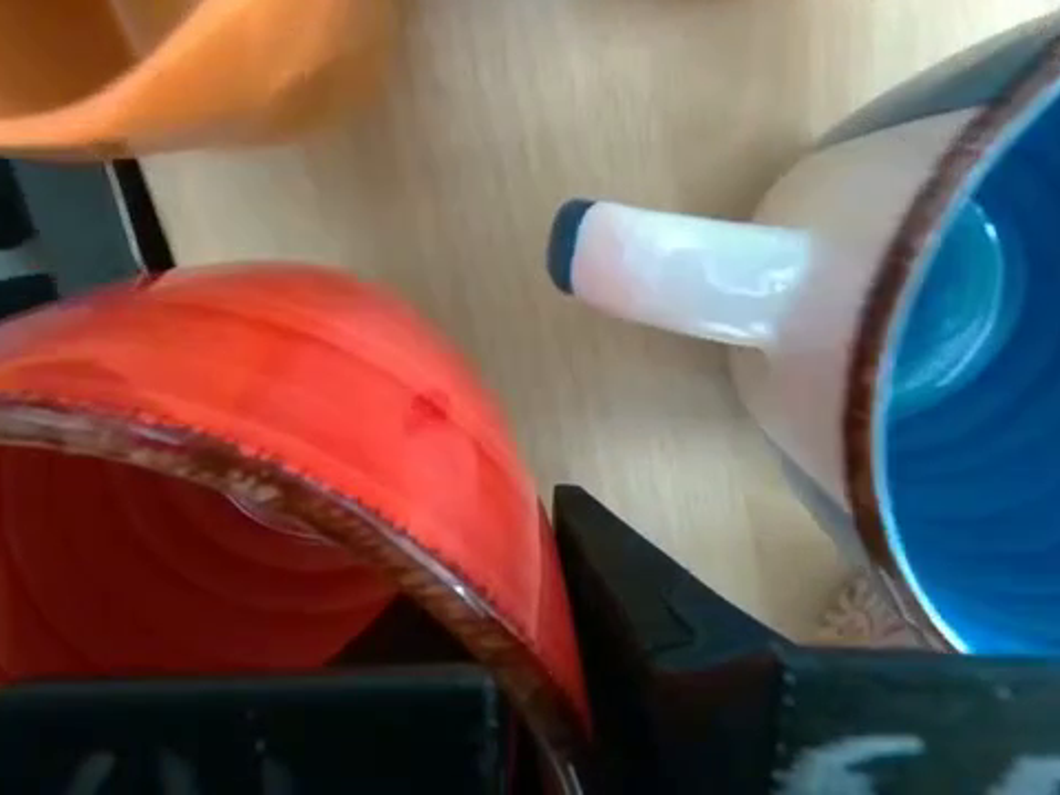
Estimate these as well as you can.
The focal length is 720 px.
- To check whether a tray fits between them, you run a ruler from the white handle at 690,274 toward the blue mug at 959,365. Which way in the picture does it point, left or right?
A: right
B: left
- A: right
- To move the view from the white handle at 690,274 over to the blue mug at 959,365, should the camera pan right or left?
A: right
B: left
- A: right
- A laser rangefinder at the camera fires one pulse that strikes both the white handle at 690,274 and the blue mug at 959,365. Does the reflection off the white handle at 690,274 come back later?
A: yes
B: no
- B: no
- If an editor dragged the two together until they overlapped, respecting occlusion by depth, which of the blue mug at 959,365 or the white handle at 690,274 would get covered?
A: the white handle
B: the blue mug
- B: the blue mug
